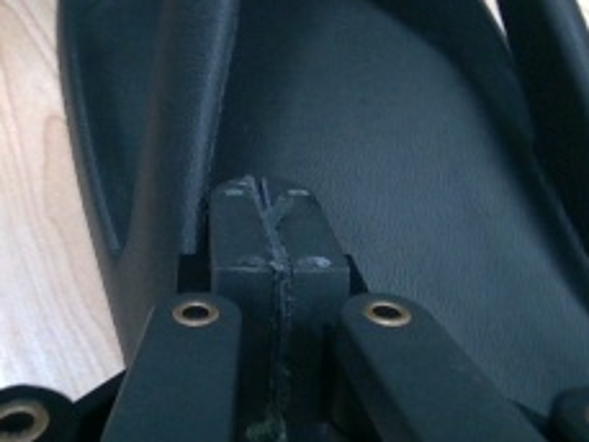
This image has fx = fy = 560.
**Question:** How do pixel <543, 317> and pixel <402, 317> compare, which is closer to the camera?
**Answer:** pixel <402, 317>

**Question:** How do pixel <443, 60> and pixel <492, 214> compare, which is closer to the camera?
**Answer:** pixel <492, 214>

**Question:** How do pixel <9, 325> and pixel <338, 29> compare, which is closer to the camera?
**Answer:** pixel <9, 325>

**Question:** How much distance separates the camera from pixel <88, 214> (mm)?
**Answer:** 150 millimetres

**Question:** If I drew a straight line from pixel <338, 29> to pixel <543, 317>, how long would it be (mm)?
**Answer:** 99 millimetres

**Question:** what is distance between pixel <492, 214> and pixel <443, 60>
Measure in mm.
**Answer:** 55 millimetres

**Question:** I want to know how far pixel <402, 317> is from pixel <9, 325>. Measure in mm.
**Answer:** 110 millimetres

